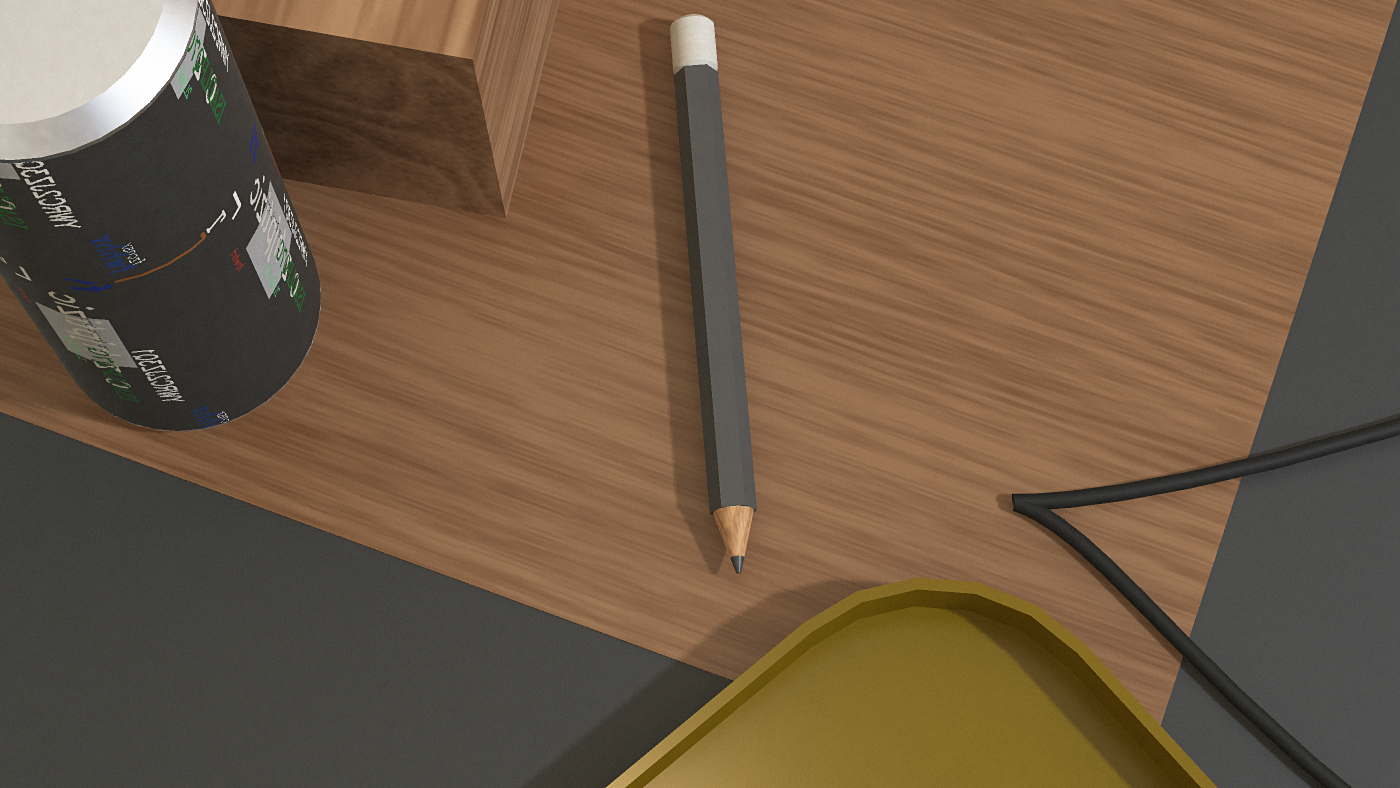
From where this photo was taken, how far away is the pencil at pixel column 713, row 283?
20.4 in
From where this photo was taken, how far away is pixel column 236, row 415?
20.2 in
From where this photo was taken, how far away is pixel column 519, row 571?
20.0 in
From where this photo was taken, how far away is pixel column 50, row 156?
15.6 in
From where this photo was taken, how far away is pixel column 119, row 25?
15.7 in
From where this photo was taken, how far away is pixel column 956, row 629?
19.6 in
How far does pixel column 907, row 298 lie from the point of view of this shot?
20.7 in
